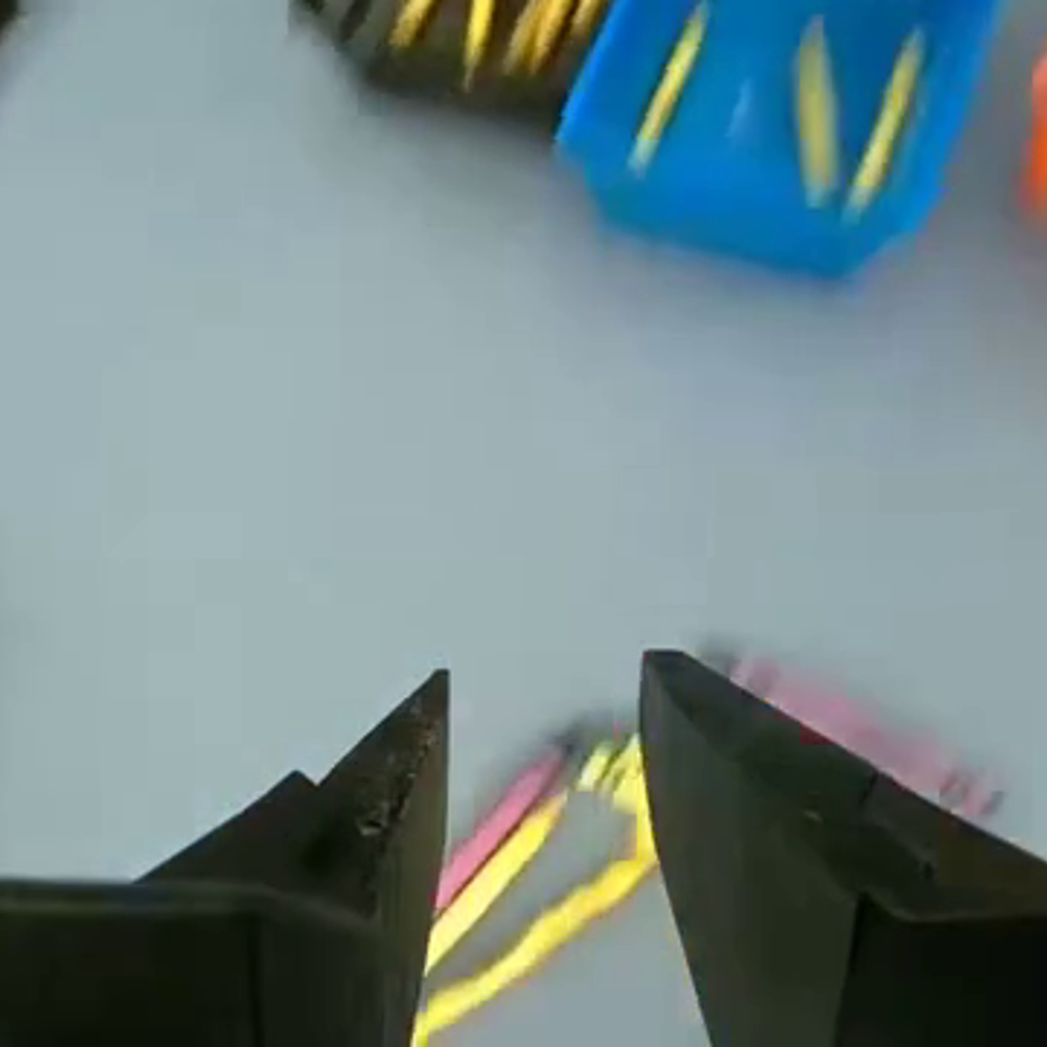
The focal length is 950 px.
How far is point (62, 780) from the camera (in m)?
0.31
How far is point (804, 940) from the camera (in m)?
0.06
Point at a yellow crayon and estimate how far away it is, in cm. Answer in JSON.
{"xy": [897, 103], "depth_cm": 33.5}
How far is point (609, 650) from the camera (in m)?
0.30
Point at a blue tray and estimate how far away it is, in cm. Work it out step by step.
Pixel: (713, 199)
Opposite edges: (559, 138), (955, 138)
Apparent size = 955 - 559 = 396 px
Real size ≈ 11.5 cm
Distance = focal length · real size / apparent size = 950 · 11.5 / 396 = 27.6 cm
